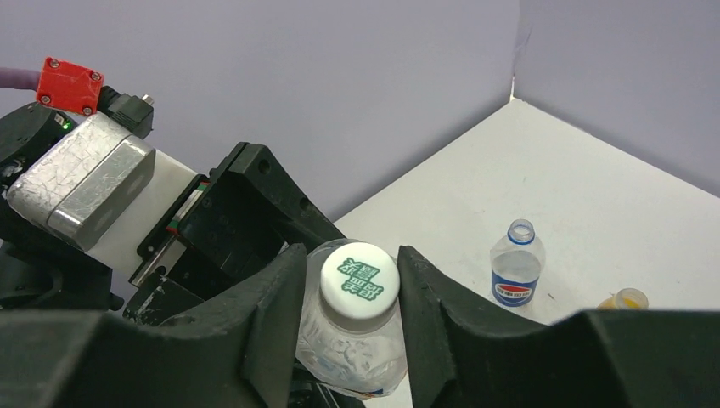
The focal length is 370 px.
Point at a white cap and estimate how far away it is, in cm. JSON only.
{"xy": [358, 272], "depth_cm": 13.3}
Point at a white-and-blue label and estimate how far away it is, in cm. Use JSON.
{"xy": [514, 293], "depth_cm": 51.8}
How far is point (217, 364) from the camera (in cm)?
5.4
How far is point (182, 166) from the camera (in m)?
0.182
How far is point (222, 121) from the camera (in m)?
0.546
